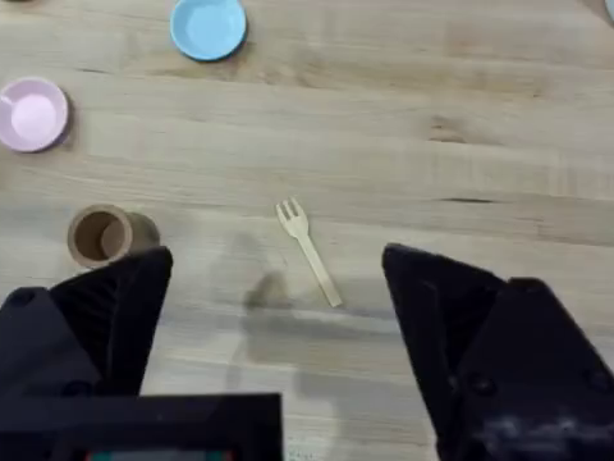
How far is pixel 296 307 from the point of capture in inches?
17.62

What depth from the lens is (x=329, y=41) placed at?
19.07 inches

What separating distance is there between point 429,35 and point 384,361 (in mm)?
332

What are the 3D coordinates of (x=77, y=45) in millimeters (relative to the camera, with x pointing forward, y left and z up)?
(474, 243, 196)

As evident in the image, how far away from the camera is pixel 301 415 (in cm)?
43.5

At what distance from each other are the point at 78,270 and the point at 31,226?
0.07 metres

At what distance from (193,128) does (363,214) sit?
0.19 meters

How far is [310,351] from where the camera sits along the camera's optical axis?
443 millimetres

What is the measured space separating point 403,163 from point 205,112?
0.21 meters

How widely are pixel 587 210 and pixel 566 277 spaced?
0.07 m

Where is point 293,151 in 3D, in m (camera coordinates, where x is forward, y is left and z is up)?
(0.468, 0.014, 0.079)

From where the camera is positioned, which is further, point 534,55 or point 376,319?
point 534,55

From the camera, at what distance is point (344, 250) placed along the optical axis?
457mm

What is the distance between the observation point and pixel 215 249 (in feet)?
1.48

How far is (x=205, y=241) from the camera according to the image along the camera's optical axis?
1.484ft

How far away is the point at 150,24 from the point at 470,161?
359 mm

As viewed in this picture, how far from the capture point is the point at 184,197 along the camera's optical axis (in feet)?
1.50

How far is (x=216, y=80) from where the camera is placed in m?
0.47

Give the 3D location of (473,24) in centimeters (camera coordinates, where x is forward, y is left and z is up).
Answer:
(49.3, -17.1, 21.3)

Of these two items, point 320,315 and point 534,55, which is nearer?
point 320,315
